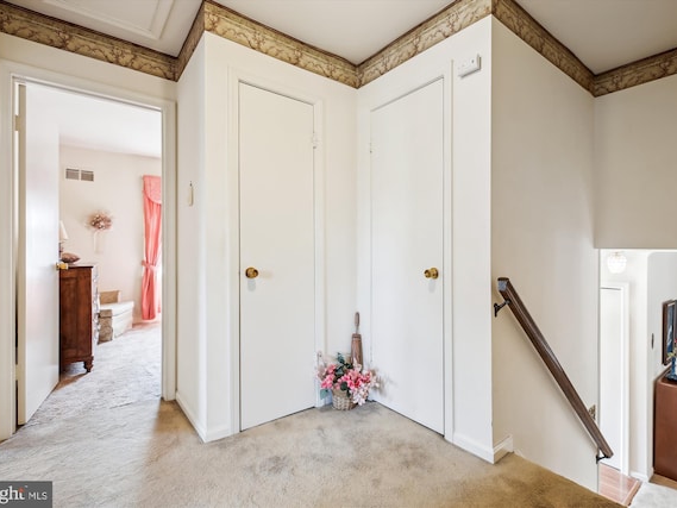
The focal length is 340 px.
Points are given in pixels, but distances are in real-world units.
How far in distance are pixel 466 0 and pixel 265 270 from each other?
1.93 meters

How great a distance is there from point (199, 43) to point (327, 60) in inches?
34.0

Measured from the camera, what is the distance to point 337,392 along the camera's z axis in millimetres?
2359

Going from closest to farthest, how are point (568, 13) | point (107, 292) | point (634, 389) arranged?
point (568, 13), point (634, 389), point (107, 292)

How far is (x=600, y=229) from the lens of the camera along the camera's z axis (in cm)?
280

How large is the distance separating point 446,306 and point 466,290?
17 centimetres

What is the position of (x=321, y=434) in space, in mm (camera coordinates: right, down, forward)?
(-96, 1080, 2063)

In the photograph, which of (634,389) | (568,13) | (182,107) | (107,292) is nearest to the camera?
(568,13)

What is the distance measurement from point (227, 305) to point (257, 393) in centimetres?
59

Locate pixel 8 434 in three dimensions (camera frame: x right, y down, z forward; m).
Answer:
(-1.92, 1.06, 2.09)

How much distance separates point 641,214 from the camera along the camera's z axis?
258 centimetres

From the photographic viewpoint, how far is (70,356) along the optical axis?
127 inches

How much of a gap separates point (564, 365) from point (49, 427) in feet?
11.5

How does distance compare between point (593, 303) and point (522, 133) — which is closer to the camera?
point (522, 133)

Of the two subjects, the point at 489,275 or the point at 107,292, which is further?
the point at 107,292

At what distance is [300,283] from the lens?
92.7 inches

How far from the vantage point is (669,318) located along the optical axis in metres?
3.91

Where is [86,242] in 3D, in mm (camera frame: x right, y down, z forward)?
(-3679, -173, 5190)

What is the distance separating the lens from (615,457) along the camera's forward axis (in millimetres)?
3694

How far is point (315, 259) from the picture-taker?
2422 mm

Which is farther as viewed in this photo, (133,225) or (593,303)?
(133,225)

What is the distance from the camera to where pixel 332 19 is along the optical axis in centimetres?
209

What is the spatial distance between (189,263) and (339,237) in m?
1.03
